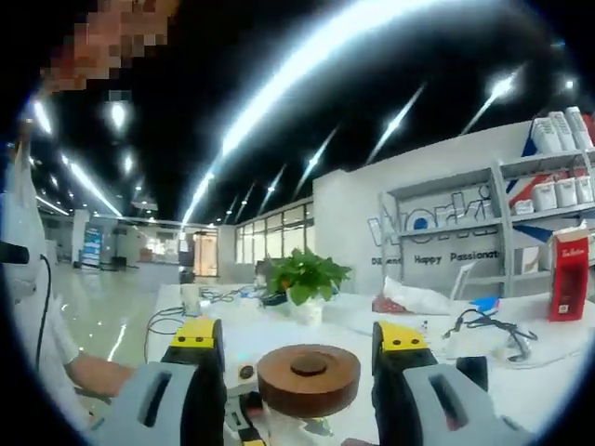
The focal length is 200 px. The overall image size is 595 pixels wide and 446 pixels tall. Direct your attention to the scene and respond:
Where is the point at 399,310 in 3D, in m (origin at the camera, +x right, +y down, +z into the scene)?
(0.405, 0.354, 0.721)

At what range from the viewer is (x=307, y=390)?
9.2 centimetres

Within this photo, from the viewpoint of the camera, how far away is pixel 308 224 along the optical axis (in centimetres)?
482.6

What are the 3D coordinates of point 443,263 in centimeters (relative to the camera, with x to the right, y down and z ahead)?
(183.4, 47.0, 210.2)

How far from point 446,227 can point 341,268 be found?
1.67 m

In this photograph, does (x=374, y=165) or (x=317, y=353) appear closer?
(x=317, y=353)

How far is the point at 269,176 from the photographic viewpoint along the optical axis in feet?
13.74

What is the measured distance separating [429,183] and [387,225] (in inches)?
33.72

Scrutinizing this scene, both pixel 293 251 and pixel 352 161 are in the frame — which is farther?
pixel 352 161

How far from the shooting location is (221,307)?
868mm

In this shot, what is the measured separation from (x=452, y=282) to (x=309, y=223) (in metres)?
3.45

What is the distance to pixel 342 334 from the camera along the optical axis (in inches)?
22.67

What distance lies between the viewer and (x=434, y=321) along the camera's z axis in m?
0.56

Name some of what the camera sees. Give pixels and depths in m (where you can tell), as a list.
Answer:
- lid (309, 376): 0.106 m
- red carton (567, 274)
- potted plant (305, 279): 0.795 m

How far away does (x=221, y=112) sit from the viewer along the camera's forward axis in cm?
215.1

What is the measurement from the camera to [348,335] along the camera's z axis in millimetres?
555

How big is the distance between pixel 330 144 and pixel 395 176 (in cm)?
121.0

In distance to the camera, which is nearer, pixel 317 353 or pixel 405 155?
pixel 317 353
